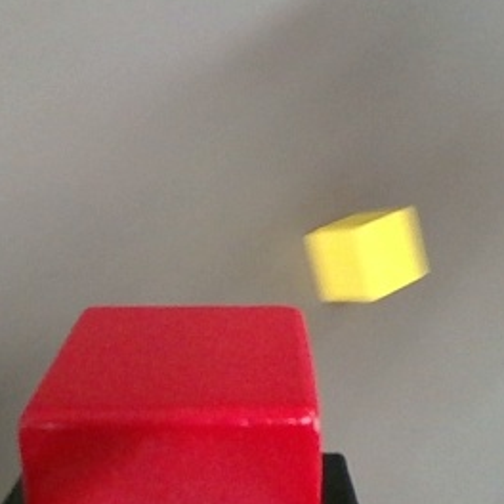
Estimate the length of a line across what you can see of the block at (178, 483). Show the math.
Physical size ≈ 4.9 cm
Endpoints: (24, 486), (320, 481)
Size in pixels = √((320 - 24)² + (486 - 481)²) = 296 px
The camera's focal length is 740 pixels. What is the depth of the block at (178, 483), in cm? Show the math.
Depth = focal length × physical size / size in pixels = 740 × 4.9 / 296 = 12.3 cm
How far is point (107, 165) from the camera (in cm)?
42.5
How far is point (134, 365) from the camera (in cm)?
13.6
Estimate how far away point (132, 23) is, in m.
0.442
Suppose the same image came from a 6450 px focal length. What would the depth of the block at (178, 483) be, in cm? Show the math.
Depth = focal length × physical size / size in pixels = 6450 × 4.9 / 296 = 106.8 cm
